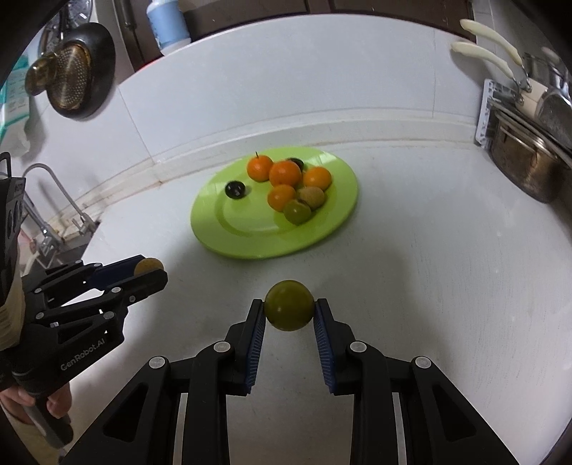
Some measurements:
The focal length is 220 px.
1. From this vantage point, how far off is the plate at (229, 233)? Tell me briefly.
Its depth is about 24.3 cm.
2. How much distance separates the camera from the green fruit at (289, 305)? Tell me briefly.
10.7 cm from the camera.
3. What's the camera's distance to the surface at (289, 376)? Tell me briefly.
The camera is 14.7 cm from the surface at (289, 376).
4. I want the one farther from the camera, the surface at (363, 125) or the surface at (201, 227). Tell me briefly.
The surface at (363, 125) sits farther back.
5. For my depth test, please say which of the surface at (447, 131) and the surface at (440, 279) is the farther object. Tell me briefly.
The surface at (447, 131) is deeper.
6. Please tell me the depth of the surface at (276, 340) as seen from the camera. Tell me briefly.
It's 16.8 cm away.
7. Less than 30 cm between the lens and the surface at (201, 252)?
yes
